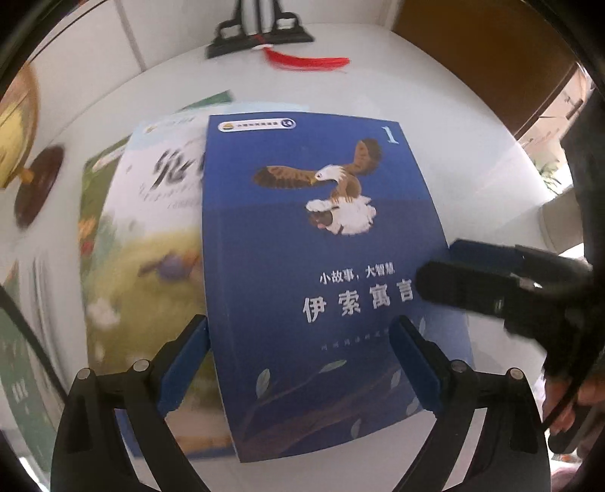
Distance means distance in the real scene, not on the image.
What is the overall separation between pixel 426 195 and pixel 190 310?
17.3 cm

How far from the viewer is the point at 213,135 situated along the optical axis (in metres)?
0.14

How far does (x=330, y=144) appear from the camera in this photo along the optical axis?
5.85 inches

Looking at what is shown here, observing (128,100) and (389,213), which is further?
(128,100)

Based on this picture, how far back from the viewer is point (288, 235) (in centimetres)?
12.5

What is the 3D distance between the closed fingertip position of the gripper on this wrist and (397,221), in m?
0.08

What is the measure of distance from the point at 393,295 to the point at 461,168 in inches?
6.24

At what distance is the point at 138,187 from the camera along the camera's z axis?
0.13m

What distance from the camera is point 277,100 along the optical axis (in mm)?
188

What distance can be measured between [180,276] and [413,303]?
13.5cm

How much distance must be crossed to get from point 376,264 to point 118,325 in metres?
0.16

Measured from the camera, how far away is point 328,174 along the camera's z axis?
0.460 feet

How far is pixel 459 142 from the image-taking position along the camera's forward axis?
0.621 feet

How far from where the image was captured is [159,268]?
120 millimetres

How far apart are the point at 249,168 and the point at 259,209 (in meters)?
0.03

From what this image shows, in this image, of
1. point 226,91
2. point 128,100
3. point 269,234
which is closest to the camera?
point 269,234

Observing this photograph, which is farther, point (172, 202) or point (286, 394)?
point (172, 202)

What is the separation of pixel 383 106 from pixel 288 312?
0.715 feet

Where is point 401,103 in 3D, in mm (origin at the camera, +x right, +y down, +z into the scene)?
(111, -163, 200)

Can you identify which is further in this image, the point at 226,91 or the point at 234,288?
the point at 226,91

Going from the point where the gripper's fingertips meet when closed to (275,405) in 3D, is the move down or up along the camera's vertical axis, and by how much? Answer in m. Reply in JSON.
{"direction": "down", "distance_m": 0.043}

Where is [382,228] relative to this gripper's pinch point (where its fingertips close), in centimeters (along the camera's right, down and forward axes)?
(5.0, -4.9, 0.3)

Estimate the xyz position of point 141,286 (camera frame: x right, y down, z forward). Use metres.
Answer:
(-0.096, 0.021, 0.115)

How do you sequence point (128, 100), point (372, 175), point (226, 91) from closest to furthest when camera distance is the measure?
point (372, 175) → point (226, 91) → point (128, 100)

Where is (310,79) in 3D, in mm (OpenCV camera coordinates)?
(12, -187, 203)

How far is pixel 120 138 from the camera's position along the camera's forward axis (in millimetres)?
174

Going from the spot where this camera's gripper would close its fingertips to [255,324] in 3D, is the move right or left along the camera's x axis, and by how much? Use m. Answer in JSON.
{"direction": "left", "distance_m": 0.022}
